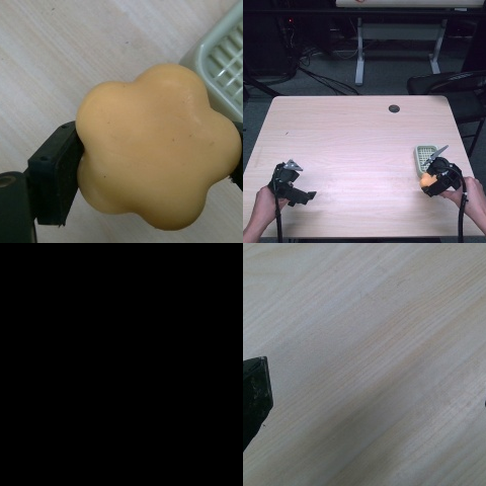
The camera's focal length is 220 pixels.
Judging by depth only, is pixel (0,93) nearer to the viewer than pixel (88,130)? Reply YES or NO.
NO.
Checking: how far is the orange flower-shaped soap at pixel (156,147) from my camera right now? Tell me briefly.
Looks like 74 millimetres.
How much is the distance from the orange flower-shaped soap at pixel (156,147) to pixel (147,92)? Answer in a sentence.
I'd say 19 millimetres.
How far is it from pixel (157,210) over to pixel (88,130)? Tell me briefly.
Straight line: 35 millimetres.
how far behind pixel (212,174), depth-wise, is pixel (242,42)? Tell me briefly.
Just about 71 millimetres.
How far does pixel (147,92) lie from the point of view of this shot? Tell me briefly.
77 millimetres or so.
